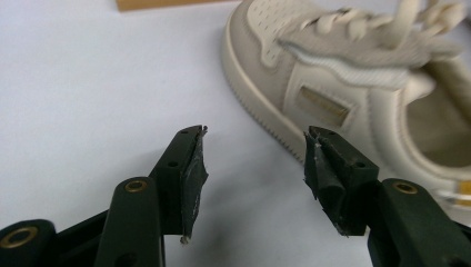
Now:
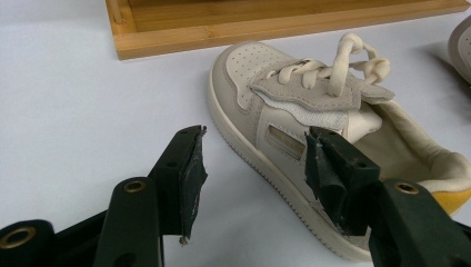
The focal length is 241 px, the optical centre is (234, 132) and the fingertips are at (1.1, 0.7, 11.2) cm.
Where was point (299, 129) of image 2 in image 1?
[342, 90]
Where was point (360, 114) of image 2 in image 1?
[411, 74]
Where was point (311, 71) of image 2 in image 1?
[358, 20]
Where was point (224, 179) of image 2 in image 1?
[237, 153]
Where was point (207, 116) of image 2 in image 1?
[221, 79]
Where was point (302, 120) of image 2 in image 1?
[347, 79]
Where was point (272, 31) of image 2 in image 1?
out of view
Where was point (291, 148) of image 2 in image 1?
[330, 113]
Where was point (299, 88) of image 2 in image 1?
[343, 40]
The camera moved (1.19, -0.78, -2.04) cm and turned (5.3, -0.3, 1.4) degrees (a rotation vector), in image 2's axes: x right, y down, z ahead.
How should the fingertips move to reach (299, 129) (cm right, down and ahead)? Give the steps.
Same point in image 1: (342, 90)
Lens distortion: small
With the camera's turn undone = (342, 90) rotated by (-5.3, 0.3, -1.4) degrees = (341, 110)
Disparity in x = 341 - 299 = 42 px
Pixels from centre = 341 - 234 = 107 px
Depth = (focal length * move right - pixels from centre * move ahead) / disparity = (241 * 1.19 - 107 * (-2.04)) / 42 = (286.79 - (-218.28)) / 42 = 505.07 / 42 = 12.0 cm
Right of the camera = (x - centre x) * depth / focal length = (299 - 234) * 12.0 / 241 = 3.2 cm
Down from the camera = (y - centre y) * depth / focal length = (129 - 132) * 12.0 / 241 = -0.1 cm
From the fingertips = (right, down, depth) - fingertips = (3.2, -0.1, 12.0) - (1.1, 0.7, 11.2) = (2.1, -0.8, 0.8) cm
If I closed now, would that point be between the fingertips? maybe
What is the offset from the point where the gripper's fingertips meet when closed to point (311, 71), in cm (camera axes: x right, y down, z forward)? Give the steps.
Same point in image 1: (358, 20)
Lens distortion: small
With the camera's turn undone = (358, 20) rotated by (-5.3, 0.3, -1.4) degrees = (352, 43)
Disparity in x = 352 - 311 = 41 px
Pixels from centre = 352 - 234 = 118 px
Depth = (focal length * move right - pixels from centre * move ahead) / disparity = (241 * 1.19 - 118 * (-2.04)) / 41 = (286.79 - (-240.72)) / 41 = 527.51 / 41 = 12.9 cm
Right of the camera = (x - centre x) * depth / focal length = (311 - 234) * 12.9 / 241 = 4.1 cm
Down from the camera = (y - centre y) * depth / focal length = (71 - 132) * 12.9 / 241 = -3.3 cm
From the fingertips = (right, down, depth) - fingertips = (4.1, -3.3, 12.9) - (1.1, 0.7, 11.2) = (3.0, -4.0, 1.7) cm
If I closed now, would that point be between the fingertips? no
